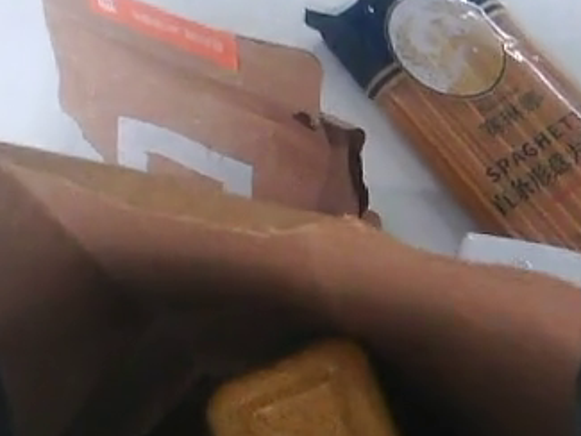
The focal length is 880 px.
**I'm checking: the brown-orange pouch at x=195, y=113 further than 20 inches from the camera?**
Nope

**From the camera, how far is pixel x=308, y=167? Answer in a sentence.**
It's roughly 13.2 inches from the lens.

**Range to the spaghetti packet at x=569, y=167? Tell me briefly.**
Close to 16.6 inches.

